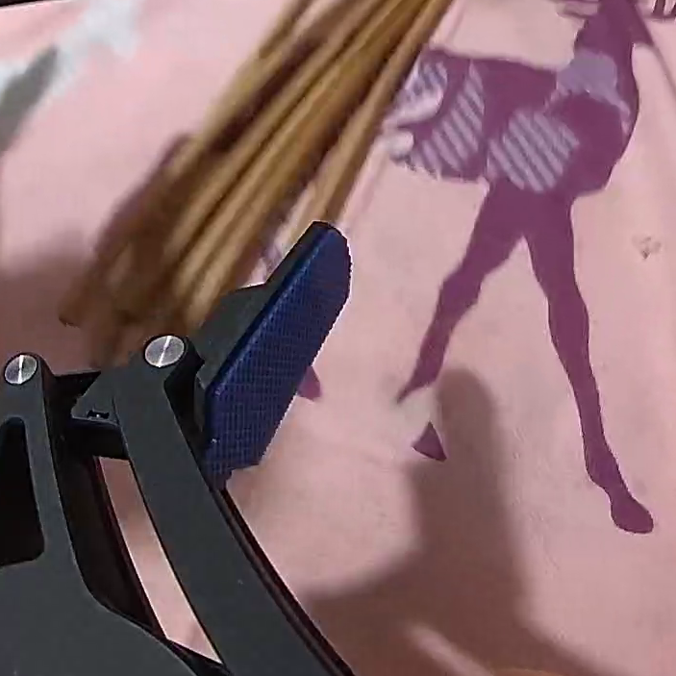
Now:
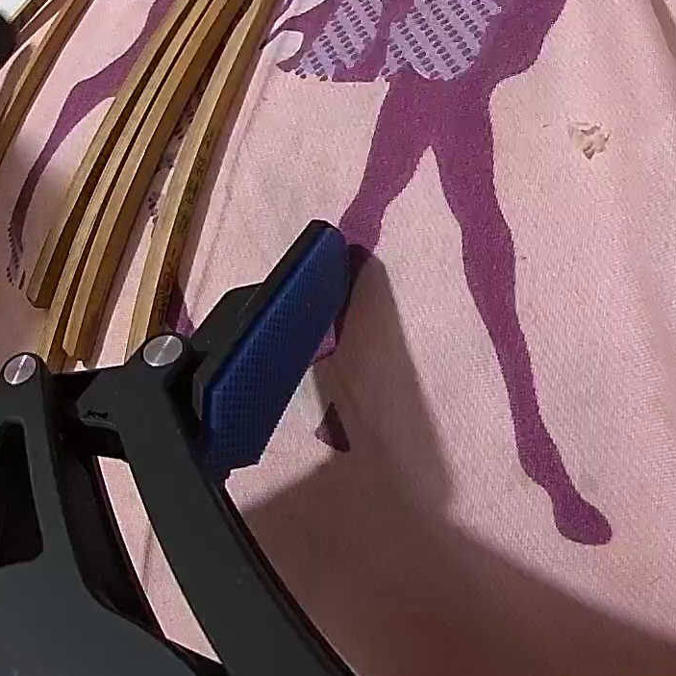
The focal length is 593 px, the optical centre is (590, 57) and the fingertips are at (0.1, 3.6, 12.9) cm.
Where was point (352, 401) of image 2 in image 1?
[450, 422]
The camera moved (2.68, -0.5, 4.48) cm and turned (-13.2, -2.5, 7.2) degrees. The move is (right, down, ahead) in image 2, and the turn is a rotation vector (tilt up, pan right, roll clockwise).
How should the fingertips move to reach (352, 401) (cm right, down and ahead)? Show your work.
Match in image 1: (450, 422)
Lens distortion: too large to triangulate
Depth ≈ 9.1 cm
Right of the camera ≈ -4.4 cm
Down from the camera ≈ 6.4 cm
From the fingertips = (right, down, depth) - fingertips = (-4.4, 6.4, 9.1) - (0.1, 3.6, 12.9) = (-4.5, 2.8, -3.8) cm
Between the fingers? maybe
